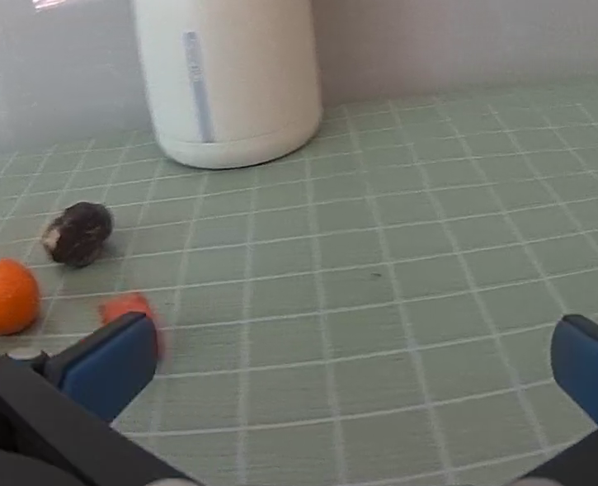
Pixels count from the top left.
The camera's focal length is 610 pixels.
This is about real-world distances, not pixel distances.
How far is point 147,290 from point 226,429?
The distance separating point 147,290 and point 226,429 is roughly 10.7 centimeters.

What's the camera depth reading for point 217,119?
The photo places point 217,119 at a depth of 39.1 centimeters.

the depth at point 407,60?
The depth of point 407,60 is 49.6 centimeters.

From where the camera stands, is point 520,470 or point 226,429 closer?
The nearer to the camera, of point 520,470 and point 226,429, is point 520,470.

Need depth of point 147,290 from the camera.
The distance from the camera to point 147,290 is 30.9 centimeters.

